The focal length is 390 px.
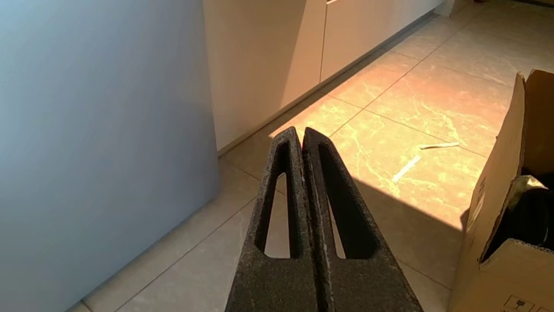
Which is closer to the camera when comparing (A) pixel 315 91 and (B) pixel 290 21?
(B) pixel 290 21

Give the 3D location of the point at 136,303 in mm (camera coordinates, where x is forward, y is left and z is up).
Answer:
(912, 334, -349)

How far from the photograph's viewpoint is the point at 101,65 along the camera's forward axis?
68.4cm

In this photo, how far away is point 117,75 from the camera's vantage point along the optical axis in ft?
2.364

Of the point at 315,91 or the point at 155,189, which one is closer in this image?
the point at 155,189

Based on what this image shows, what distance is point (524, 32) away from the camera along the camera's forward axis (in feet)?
7.037

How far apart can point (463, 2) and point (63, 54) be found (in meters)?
2.427

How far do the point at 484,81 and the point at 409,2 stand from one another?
20.23 inches

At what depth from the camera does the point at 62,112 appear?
0.664 meters

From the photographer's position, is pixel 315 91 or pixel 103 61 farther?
pixel 315 91

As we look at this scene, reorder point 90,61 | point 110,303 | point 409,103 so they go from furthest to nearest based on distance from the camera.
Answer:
point 409,103, point 110,303, point 90,61

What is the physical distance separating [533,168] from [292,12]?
2.745ft

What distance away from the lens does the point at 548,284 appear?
706mm

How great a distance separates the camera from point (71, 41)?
0.626 m

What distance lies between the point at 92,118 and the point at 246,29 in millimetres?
518

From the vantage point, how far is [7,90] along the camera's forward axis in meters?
0.579

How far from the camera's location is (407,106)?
158.2 cm

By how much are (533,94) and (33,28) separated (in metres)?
1.130

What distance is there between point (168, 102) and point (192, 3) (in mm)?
214

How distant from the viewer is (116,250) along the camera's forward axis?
91.1 cm

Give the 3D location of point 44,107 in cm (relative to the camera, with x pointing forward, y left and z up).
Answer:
(63.5, 38.9, 8.0)

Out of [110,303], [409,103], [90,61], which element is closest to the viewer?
[90,61]

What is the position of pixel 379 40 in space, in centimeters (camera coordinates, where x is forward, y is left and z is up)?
(177.8, -46.6, 52.9)
